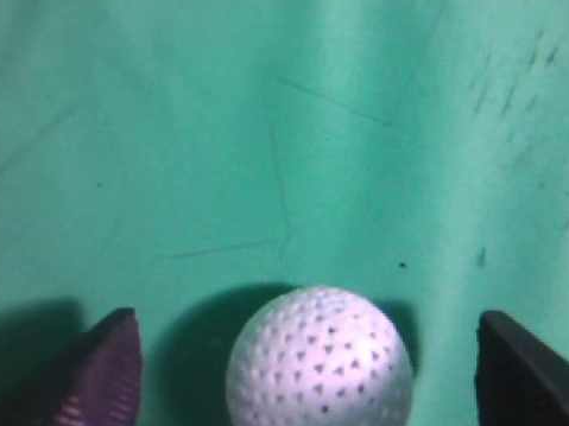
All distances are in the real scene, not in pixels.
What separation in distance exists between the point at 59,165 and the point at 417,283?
0.313 ft

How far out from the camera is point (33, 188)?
5.85 inches

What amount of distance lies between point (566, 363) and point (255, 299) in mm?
80

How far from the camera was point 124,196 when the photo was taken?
0.489ft

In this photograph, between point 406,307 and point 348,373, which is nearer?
point 348,373

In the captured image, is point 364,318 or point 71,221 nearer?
point 364,318

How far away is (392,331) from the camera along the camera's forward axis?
12.8 centimetres

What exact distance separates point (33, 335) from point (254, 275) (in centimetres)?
5.8

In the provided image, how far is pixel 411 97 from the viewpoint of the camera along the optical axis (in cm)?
14.4

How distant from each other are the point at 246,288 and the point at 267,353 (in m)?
0.033

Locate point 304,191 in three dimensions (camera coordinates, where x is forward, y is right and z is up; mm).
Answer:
(149, 5, 5)

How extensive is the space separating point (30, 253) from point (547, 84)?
5.37 inches

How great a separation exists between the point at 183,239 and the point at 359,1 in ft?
0.243

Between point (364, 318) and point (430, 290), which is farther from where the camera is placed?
point (430, 290)

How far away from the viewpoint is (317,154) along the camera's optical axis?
147 millimetres

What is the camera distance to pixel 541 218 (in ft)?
0.486

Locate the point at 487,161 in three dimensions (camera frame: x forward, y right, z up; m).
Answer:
(0.146, 0.052, 0.013)

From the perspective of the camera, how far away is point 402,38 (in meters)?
0.142

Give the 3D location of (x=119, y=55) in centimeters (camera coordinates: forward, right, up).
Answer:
(14.4, -4.0, 3.9)

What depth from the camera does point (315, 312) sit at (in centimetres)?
12.4

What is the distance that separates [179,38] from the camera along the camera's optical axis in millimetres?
144
